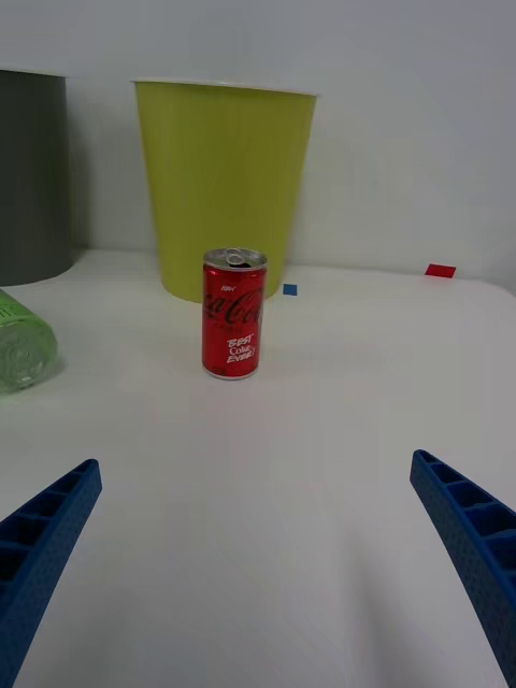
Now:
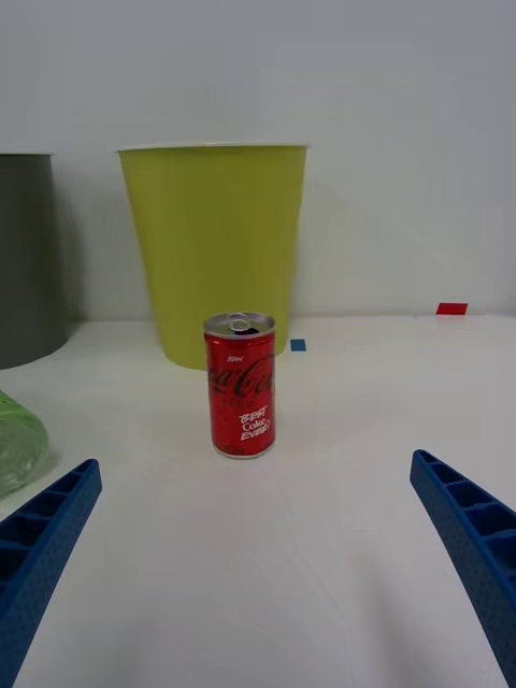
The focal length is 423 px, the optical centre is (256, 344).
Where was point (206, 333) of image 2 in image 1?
[205, 264]
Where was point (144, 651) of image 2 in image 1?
[133, 510]
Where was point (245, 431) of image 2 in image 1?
[232, 355]
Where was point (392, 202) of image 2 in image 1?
[396, 160]
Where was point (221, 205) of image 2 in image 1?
[229, 146]
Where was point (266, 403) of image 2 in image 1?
[252, 331]
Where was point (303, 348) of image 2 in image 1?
[295, 293]
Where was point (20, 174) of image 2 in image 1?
[37, 95]
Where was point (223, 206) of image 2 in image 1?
[230, 147]
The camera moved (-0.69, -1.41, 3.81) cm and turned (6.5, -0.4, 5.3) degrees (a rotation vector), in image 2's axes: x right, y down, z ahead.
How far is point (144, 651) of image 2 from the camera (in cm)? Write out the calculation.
Match in image 1: (133, 510)
Lens distortion: small
With the camera's turn undone = (133, 510) rotated by (-6.5, 0.4, -5.3) degrees = (148, 579)
Shift in y = 579 − 651 = -72 px
Pixels from centre = 579 − 344 = 235 px
Depth = (focal length × move down − pixels from centre × move ahead) ÷ shift = (423 × (-1.41) − 235 × 3.81) ÷ (-72) = (-596.43 − 895.35) ÷ (-72) = -1491.78 ÷ (-72) = 20.7 cm
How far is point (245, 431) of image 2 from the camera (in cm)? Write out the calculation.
Match in image 1: (232, 355)
Lens distortion: small
With the camera's turn undone = (232, 355) rotated by (-6.5, 0.4, -5.3) degrees = (238, 405)
Shift in y = 405 − 431 = -26 px
Pixels from centre = 405 − 344 = 61 px
Depth = (focal length × move down − pixels from centre × move ahead) ÷ shift = (423 × (-1.41) − 61 × 3.81) ÷ (-26) = (-596.43 − 232.41) ÷ (-26) = -828.84 ÷ (-26) = 31.9 cm
